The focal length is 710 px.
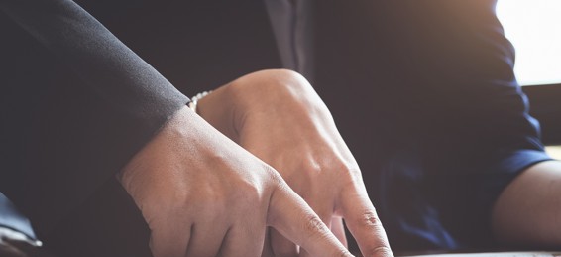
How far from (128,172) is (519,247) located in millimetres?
582

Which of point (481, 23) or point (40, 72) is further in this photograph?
point (481, 23)

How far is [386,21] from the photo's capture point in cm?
115

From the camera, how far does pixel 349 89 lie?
1.12m

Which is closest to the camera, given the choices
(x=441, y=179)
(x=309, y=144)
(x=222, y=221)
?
(x=222, y=221)

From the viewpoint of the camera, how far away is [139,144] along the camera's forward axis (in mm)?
546

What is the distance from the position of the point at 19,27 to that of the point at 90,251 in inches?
14.4

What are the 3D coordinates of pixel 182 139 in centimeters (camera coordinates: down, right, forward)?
(1, -8, 56)

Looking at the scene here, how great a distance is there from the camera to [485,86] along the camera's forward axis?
1093mm

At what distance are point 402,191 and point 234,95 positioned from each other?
422 mm

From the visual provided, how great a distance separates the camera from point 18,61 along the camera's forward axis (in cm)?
57

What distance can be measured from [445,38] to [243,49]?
0.33 metres

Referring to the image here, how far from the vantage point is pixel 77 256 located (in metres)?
0.87

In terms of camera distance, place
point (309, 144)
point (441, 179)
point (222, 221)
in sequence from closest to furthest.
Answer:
1. point (222, 221)
2. point (309, 144)
3. point (441, 179)

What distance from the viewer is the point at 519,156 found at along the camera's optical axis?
998mm

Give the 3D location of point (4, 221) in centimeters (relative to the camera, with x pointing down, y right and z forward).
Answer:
(13, -39, 103)

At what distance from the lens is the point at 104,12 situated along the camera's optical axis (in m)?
1.03

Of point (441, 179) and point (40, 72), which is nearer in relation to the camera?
point (40, 72)

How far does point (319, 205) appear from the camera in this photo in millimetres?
667

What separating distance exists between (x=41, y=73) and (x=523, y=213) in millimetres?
632

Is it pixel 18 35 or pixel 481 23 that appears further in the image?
pixel 481 23

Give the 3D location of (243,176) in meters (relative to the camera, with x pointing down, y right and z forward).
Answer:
(0.04, -0.03, 0.55)

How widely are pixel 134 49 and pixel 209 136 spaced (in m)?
0.51
